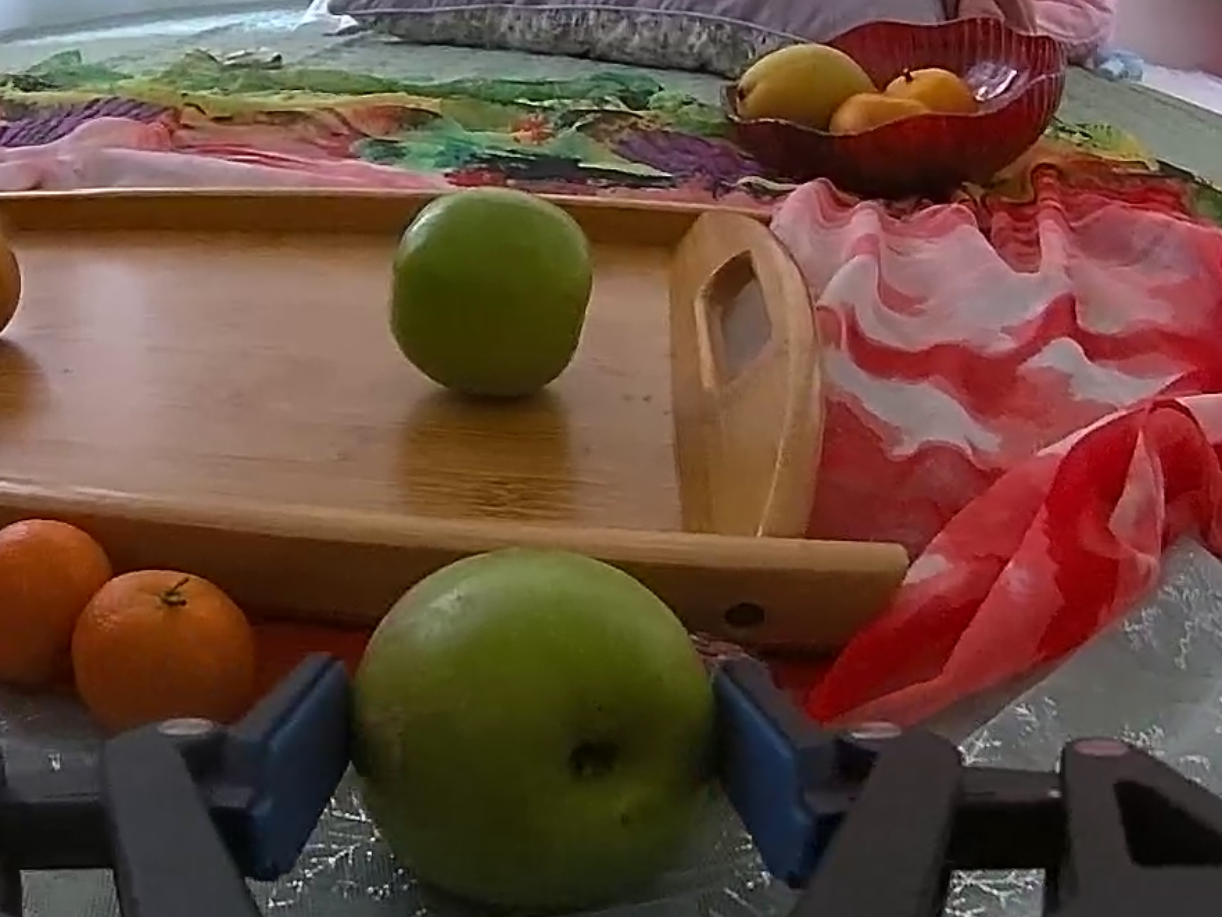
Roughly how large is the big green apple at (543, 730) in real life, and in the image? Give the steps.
True size ≈ 4.5 cm
Opposite edges: (354, 730), (715, 730)
Apparent size = 715 - 354 = 361 px
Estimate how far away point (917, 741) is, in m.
0.09
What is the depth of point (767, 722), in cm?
10.9
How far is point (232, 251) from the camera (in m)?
0.40
